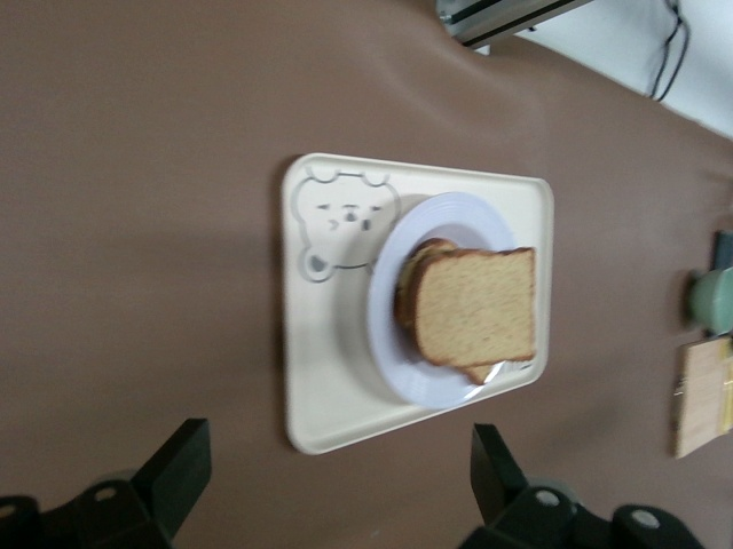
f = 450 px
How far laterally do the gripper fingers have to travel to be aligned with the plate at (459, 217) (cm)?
10.5cm right
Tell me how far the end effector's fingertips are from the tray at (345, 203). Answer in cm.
approx. 27.9cm
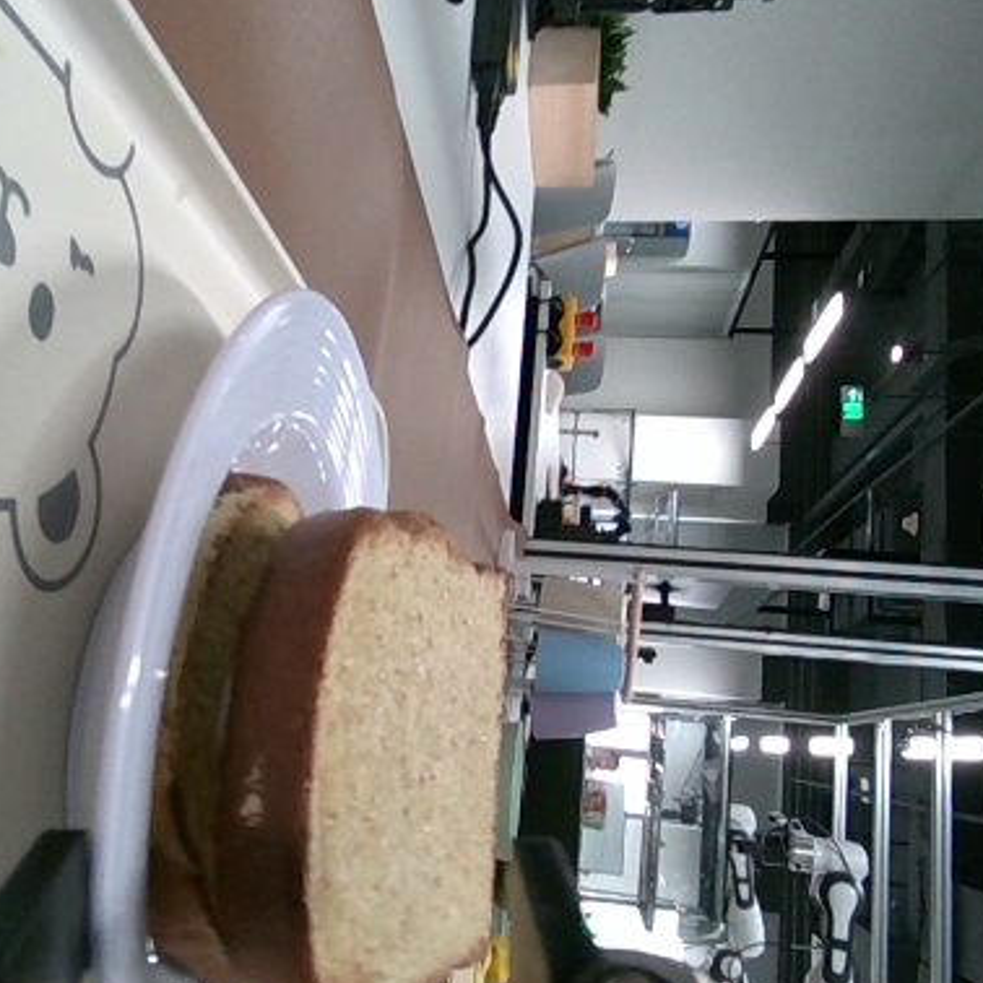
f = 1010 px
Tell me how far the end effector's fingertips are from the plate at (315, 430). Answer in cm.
approx. 15.1cm
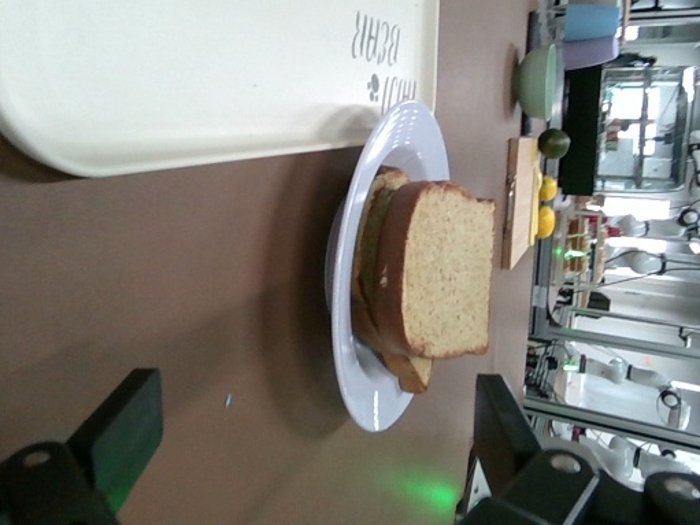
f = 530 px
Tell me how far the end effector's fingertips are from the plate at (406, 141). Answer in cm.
approx. 22.7cm
